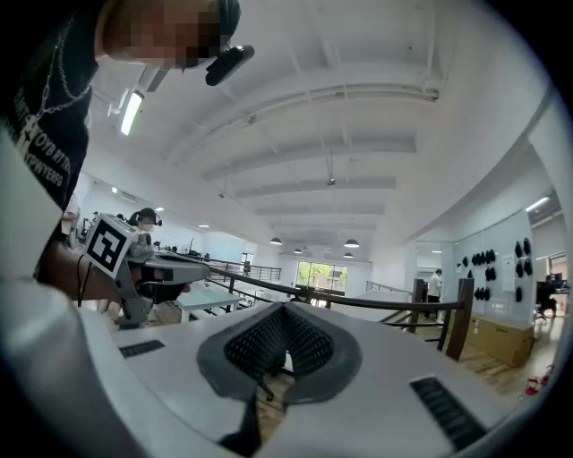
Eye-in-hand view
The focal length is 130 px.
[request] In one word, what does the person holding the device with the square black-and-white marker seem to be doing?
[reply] Demonstrating
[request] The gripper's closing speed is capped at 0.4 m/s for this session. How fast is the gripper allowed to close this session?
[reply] At most 0.4 m/s
[request] depth from camera for the dark railing @ x=359, y=302
[reply] 1.19 metres
[request] Estimate how far from the lens the point at x=397, y=231 is.
[reply] 3.11 metres
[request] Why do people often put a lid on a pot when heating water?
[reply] A lid traps heat and steam, so the water boils sooner.
[request] Compared with the point at x=300, y=163, is the point at x=294, y=237 closer to the camera?
[reply] nope
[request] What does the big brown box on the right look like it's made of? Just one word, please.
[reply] Cardboard
[request] Straight-line distance, the point at x=300, y=163 to the dark railing @ x=359, y=302?
[reply] 3.16 metres
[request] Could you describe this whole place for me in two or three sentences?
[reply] It's a bright, open indoor workspace with white walls, a high white ceiling and hanging lamps, seen through a wide round lens. A person in a dark printed shirt stands close by on the left holding a device with a square marker, and other people are further back. There's a railing in the middle, and dark items hang on a white wall to the right.
